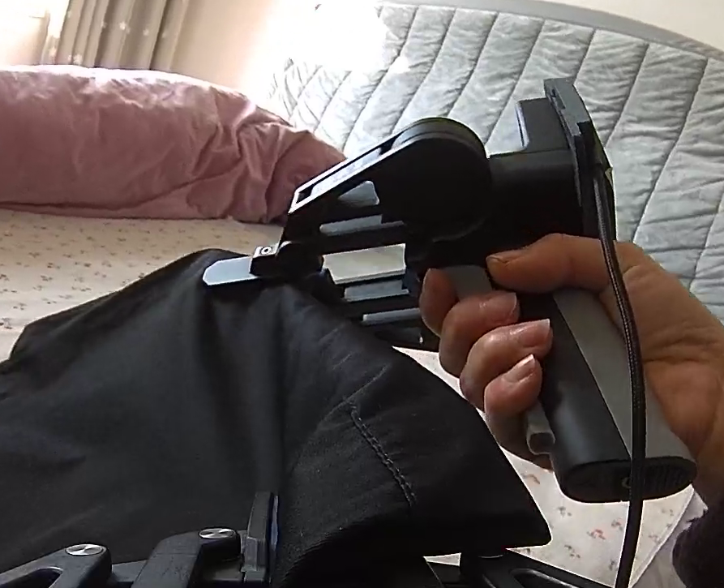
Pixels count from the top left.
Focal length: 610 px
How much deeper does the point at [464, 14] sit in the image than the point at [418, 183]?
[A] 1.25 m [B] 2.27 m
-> A
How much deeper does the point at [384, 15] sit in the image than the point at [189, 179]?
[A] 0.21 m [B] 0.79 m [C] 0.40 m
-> B
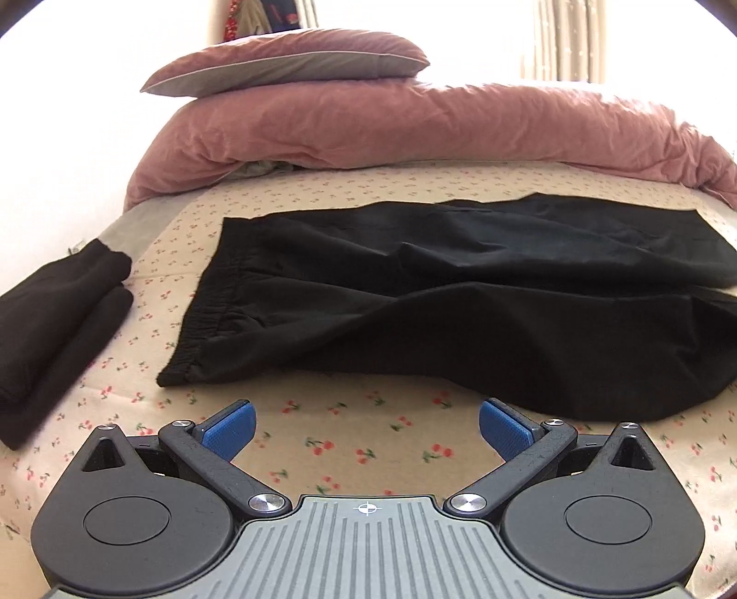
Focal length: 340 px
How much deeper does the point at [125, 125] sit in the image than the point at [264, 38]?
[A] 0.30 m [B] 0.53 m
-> B
